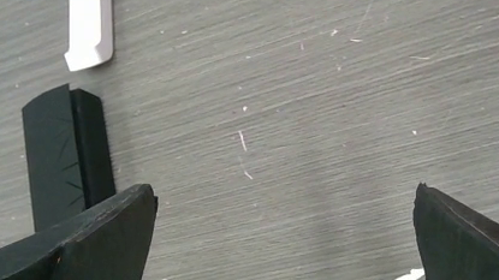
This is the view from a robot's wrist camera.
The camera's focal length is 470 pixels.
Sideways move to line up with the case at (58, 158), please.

Around 16.7 centimeters to the left.

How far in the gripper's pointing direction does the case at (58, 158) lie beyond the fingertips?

12.9 centimeters from the fingertips.

